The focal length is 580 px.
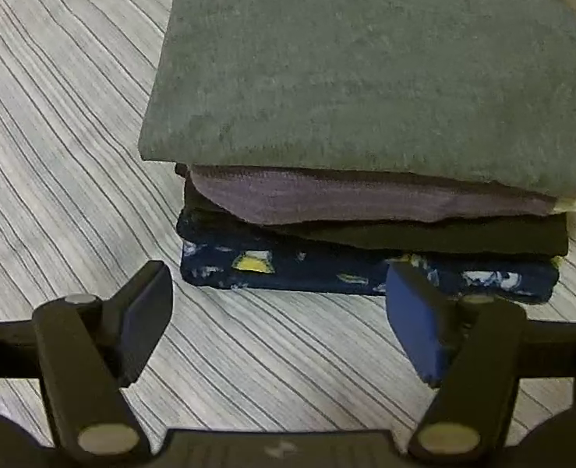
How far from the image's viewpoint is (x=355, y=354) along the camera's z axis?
44.5 centimetres

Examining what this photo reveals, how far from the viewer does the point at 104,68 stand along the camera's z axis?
1.818 feet

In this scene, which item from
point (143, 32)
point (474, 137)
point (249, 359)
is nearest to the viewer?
point (474, 137)

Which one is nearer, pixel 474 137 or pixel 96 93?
pixel 474 137

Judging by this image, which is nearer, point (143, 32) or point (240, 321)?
point (240, 321)

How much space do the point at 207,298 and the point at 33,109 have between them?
26.1cm

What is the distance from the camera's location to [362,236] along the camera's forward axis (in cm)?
42.2

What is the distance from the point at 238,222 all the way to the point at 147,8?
285 mm

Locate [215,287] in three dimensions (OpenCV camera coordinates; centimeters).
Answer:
(-6.0, 4.5, 48.5)

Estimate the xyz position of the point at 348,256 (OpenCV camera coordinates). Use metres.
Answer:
(0.047, 0.018, 0.464)

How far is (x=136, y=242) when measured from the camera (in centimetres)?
50.0

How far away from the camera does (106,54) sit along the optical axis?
56.1cm

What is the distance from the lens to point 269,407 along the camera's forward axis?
1.405 ft

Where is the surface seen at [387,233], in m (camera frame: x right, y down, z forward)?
(0.072, 0.000, 0.419)

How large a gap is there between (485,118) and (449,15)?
90 millimetres

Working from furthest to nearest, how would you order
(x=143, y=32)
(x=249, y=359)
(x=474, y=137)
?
(x=143, y=32), (x=249, y=359), (x=474, y=137)

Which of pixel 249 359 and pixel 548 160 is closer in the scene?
pixel 548 160

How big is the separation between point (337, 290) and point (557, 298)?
0.20 m

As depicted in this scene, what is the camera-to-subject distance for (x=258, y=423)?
0.42 meters

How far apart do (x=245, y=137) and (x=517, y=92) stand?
0.19 m

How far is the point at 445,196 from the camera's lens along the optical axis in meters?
0.37

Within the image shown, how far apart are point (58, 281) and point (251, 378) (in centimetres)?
18.4

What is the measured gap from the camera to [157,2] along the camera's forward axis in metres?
0.59
